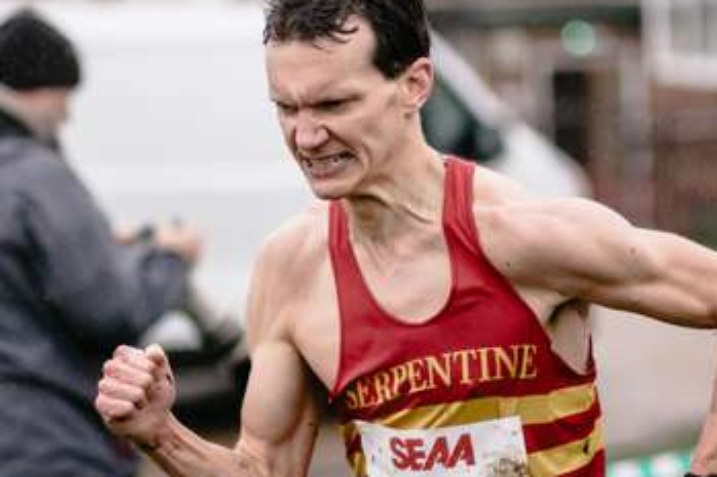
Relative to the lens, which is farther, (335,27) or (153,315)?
(153,315)

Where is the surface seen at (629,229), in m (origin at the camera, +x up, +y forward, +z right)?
(0.02, 7.72, 0.45)

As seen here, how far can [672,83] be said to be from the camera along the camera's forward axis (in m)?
67.1

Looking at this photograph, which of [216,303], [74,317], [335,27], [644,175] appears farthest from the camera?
[644,175]

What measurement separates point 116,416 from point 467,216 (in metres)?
0.81

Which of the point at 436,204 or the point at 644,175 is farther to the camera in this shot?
the point at 644,175

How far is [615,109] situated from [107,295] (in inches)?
2343

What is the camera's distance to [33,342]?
11.6 metres

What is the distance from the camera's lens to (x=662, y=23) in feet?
222

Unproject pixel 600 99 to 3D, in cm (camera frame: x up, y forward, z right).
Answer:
(214, 7239, 374)

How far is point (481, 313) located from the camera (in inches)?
301

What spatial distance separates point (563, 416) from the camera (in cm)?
780

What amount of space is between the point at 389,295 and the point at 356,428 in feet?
1.02

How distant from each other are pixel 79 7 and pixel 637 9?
49.5 metres

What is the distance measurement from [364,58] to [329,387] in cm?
66

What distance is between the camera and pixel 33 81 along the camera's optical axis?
38.6 feet

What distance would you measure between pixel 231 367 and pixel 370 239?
1562 centimetres

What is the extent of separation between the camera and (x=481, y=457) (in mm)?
7759

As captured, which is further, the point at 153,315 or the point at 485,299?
the point at 153,315

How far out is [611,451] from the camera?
73.0 ft

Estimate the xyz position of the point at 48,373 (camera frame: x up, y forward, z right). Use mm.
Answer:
(-330, 11521, -762)

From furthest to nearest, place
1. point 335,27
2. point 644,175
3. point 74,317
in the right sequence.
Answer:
1. point 644,175
2. point 74,317
3. point 335,27

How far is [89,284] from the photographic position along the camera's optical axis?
37.2ft
